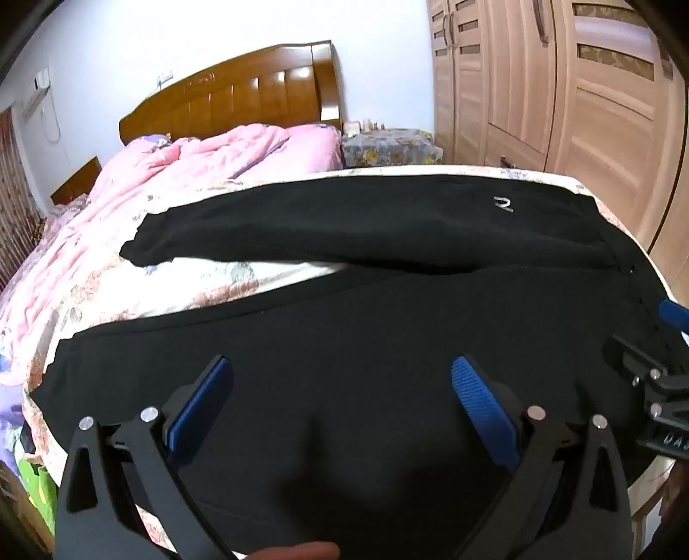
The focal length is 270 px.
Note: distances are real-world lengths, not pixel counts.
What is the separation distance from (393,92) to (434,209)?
1547 mm

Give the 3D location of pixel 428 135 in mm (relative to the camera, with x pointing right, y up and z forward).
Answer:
(541, 949, 1454)

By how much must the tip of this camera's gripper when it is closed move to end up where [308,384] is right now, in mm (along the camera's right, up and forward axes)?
(-26, -40, 58)

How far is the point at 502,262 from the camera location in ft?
0.747

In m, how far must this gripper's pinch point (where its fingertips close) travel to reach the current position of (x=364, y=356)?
0.073

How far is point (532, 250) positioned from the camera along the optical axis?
23.0cm

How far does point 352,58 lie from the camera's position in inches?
47.25

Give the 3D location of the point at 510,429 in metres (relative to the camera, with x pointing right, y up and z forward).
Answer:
(0.052, -0.045, 0.061)

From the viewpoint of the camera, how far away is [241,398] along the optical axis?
0.183 metres

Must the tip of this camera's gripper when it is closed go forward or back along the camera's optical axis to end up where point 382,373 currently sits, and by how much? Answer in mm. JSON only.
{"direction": "forward", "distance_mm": 55}

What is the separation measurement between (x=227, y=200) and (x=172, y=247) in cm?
12.7

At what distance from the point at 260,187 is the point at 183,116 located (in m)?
1.610

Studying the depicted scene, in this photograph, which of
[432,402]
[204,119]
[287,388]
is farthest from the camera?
[204,119]

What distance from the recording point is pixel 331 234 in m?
0.279

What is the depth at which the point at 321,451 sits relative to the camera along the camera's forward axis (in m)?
0.151

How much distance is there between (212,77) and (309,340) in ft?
6.181

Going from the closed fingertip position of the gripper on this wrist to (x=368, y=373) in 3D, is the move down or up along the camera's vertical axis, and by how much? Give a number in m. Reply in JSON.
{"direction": "down", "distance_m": 0.031}

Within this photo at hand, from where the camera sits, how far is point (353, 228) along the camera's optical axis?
0.283 meters

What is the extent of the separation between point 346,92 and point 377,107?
22.9 centimetres

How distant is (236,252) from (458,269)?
10.05 inches

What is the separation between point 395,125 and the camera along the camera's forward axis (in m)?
1.527

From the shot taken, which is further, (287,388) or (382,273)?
(382,273)

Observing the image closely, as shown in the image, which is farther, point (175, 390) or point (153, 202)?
point (153, 202)

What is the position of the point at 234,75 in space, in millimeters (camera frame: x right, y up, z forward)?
(-690, 1310, 1184)

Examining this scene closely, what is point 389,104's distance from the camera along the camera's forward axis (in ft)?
4.666

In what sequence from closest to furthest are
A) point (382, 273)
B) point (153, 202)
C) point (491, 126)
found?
point (382, 273) → point (153, 202) → point (491, 126)

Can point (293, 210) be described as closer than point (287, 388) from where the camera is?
No
